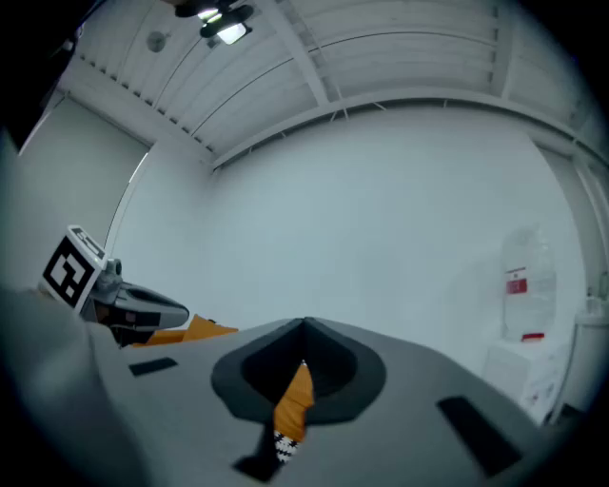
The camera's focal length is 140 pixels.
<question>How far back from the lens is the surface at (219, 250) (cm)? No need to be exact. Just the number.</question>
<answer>131</answer>
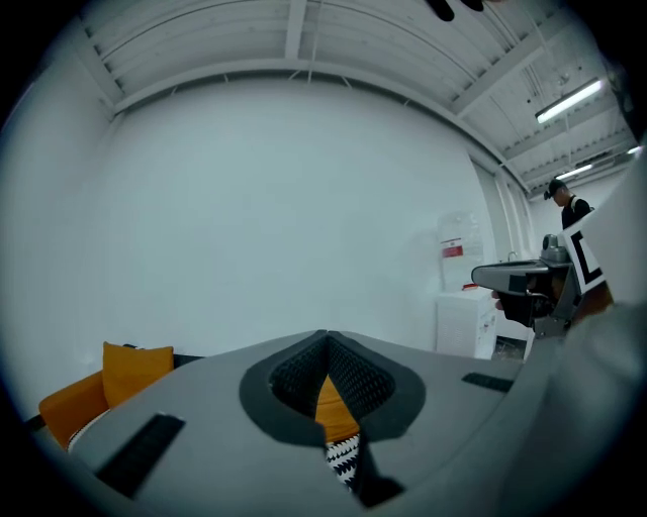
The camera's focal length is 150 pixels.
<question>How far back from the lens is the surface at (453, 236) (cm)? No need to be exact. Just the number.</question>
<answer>74</answer>
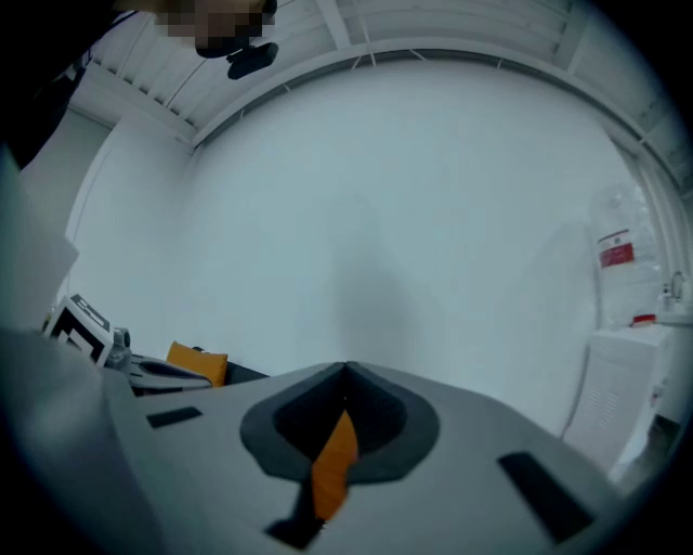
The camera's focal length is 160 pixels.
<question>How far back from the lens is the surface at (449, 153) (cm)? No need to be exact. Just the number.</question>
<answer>45</answer>
